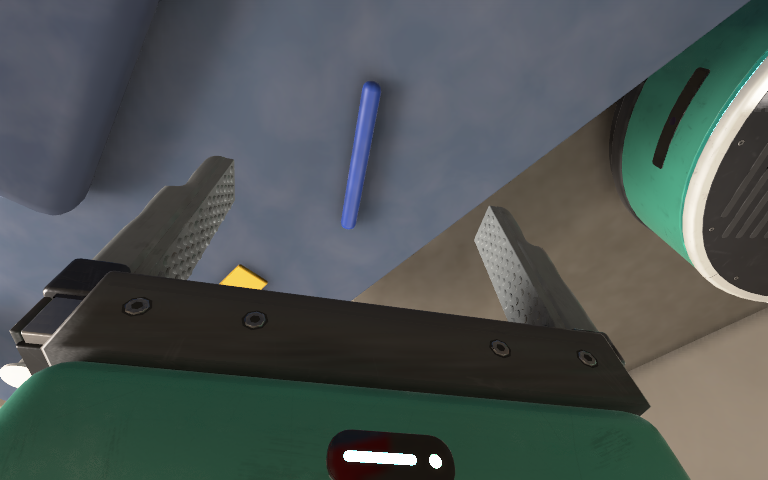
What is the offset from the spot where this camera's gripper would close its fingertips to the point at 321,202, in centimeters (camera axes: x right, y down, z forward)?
(-4.8, -1.7, 16.8)

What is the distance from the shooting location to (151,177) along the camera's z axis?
0.311 metres

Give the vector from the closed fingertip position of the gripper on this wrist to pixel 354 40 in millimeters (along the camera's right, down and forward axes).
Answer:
(-12, -124, 95)

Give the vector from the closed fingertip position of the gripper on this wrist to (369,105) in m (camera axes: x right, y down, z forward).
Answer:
(-0.002, -0.083, 0.107)

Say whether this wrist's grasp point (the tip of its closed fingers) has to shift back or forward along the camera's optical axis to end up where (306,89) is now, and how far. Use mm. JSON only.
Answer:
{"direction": "forward", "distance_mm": 112}

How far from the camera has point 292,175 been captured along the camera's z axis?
0.315m

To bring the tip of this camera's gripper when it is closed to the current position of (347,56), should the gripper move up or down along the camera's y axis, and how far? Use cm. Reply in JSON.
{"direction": "up", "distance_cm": 11.5}

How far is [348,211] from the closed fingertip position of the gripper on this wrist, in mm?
161

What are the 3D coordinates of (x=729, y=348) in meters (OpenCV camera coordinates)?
(0.989, 0.310, 1.048)

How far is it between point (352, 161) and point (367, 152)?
0.048 feet

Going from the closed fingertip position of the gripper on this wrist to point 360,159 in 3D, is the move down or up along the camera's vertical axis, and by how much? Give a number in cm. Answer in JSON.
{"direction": "up", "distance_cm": 4.8}

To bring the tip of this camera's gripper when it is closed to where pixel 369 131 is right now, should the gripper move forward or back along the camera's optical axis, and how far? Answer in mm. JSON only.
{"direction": "forward", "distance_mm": 119}

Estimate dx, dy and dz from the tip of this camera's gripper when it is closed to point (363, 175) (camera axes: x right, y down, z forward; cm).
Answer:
(-0.8, -3.7, 14.2)

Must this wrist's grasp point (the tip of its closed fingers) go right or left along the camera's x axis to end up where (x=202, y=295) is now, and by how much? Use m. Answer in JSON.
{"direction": "left", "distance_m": 0.027}

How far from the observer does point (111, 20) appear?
21.0 cm

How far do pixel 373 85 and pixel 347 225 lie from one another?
0.121 m

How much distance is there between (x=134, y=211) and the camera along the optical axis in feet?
1.079

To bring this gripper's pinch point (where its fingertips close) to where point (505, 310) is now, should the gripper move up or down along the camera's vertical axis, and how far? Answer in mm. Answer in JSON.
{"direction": "down", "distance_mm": 43}

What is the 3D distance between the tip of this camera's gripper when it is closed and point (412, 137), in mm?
156
